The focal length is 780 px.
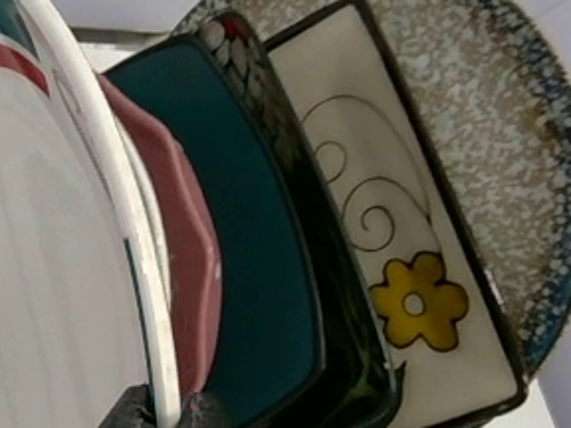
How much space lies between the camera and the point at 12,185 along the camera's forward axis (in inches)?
8.00

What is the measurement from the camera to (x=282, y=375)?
0.325 m

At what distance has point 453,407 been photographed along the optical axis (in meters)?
0.359

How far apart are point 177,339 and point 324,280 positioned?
0.244 ft

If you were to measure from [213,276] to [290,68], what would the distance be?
148mm

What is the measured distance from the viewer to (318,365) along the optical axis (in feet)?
1.047

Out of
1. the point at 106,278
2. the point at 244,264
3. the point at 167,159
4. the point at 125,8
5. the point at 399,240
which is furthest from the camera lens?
the point at 125,8

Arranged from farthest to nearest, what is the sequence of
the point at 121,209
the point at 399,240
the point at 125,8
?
the point at 125,8 > the point at 399,240 > the point at 121,209

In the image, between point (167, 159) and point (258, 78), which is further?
point (258, 78)

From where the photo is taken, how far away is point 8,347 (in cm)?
21.0

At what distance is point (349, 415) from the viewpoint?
1.046 feet

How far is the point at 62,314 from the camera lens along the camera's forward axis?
194mm

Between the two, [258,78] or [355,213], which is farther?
[355,213]

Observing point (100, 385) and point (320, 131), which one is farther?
point (320, 131)

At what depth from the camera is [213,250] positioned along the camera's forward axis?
299mm

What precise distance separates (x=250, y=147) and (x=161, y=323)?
0.738 ft

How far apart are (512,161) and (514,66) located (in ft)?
0.140

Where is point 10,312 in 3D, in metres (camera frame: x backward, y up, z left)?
(-0.209, -0.027, 0.076)

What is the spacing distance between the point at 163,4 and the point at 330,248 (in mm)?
328

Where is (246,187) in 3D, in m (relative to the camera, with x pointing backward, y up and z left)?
(-0.344, 0.011, 0.017)

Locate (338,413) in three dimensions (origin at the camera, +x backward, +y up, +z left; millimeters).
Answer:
(-324, -84, -22)

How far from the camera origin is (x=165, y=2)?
23.19 inches

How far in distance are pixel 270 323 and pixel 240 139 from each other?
0.082m
